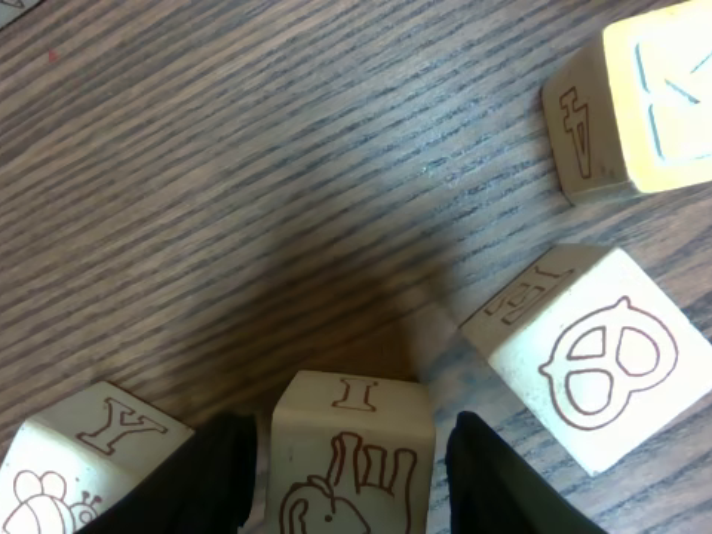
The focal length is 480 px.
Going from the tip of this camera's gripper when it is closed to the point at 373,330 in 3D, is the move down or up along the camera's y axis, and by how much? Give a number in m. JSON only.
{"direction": "up", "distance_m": 0.019}

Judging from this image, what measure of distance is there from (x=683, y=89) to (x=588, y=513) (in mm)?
95

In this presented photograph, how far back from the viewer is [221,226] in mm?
117

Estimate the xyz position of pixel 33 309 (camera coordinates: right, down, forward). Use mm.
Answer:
(-85, 11, 122)

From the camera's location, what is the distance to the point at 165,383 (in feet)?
0.40

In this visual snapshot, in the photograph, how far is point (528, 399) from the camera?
0.279 ft

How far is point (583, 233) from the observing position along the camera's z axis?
0.11 meters

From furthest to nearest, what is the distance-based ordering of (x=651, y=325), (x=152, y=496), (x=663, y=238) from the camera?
1. (x=663, y=238)
2. (x=651, y=325)
3. (x=152, y=496)

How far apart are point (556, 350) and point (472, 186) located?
0.147 ft

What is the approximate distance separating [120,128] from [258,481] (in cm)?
9.5

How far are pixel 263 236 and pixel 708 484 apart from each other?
0.390 feet

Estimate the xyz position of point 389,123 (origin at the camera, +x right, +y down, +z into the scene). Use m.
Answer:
(0.008, -0.034, 0.113)

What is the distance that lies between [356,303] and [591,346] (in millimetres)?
52

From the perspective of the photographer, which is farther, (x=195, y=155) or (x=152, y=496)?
(x=195, y=155)

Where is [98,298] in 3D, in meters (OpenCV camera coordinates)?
(-0.066, 0.008, 0.120)

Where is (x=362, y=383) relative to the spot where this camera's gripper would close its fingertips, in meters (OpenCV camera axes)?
(0.006, -0.007, 0.016)

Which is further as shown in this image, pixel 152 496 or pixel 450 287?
pixel 450 287

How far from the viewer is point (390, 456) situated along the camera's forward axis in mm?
87

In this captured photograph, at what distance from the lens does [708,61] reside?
79 mm

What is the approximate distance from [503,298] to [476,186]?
0.03m

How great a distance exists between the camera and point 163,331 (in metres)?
0.12

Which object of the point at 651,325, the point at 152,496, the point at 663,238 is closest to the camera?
the point at 152,496

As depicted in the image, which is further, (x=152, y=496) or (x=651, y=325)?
(x=651, y=325)

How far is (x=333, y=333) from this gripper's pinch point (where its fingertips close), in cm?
2.8

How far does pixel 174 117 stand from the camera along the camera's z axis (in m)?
0.12

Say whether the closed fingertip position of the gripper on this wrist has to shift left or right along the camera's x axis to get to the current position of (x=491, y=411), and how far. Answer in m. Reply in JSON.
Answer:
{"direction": "right", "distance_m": 0.037}

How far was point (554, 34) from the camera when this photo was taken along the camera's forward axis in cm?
11.0
